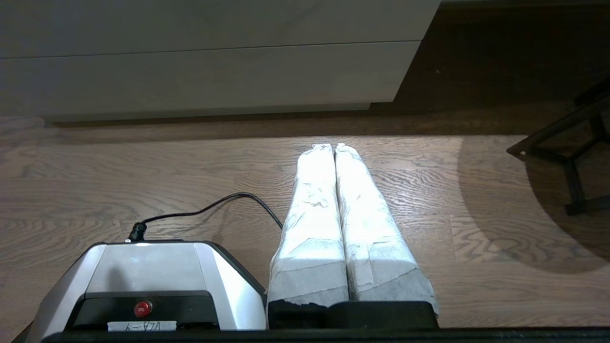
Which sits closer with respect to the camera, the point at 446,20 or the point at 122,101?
the point at 122,101

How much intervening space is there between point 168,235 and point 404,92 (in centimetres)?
83.3

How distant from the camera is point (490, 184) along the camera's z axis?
879mm

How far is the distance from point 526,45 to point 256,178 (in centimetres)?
96.7

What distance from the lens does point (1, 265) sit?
870 mm

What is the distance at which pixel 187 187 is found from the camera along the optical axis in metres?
0.912

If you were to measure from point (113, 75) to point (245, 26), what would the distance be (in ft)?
1.205

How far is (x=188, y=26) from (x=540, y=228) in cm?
100.6

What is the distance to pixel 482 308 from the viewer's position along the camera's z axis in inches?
31.63

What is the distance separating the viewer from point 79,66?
26.12 inches

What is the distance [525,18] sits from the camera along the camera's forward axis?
1.008 metres

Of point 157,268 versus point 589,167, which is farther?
point 589,167

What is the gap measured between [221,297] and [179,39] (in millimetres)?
506

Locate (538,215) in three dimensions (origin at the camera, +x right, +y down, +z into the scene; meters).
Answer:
(0.646, 0.114, 0.857)

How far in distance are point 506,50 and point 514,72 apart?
0.080 meters

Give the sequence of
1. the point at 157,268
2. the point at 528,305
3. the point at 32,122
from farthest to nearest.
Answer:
1. the point at 32,122
2. the point at 528,305
3. the point at 157,268

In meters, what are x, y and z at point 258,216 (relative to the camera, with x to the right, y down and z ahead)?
(-0.144, 0.122, 0.883)

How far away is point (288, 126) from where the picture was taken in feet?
3.130

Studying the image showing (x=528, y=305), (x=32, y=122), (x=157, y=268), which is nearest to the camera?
(x=157, y=268)

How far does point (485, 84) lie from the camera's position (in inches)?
37.79

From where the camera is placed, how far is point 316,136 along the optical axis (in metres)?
0.941

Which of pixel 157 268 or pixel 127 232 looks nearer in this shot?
pixel 157 268

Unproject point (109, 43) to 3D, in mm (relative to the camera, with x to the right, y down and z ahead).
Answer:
(-391, -258, 595)
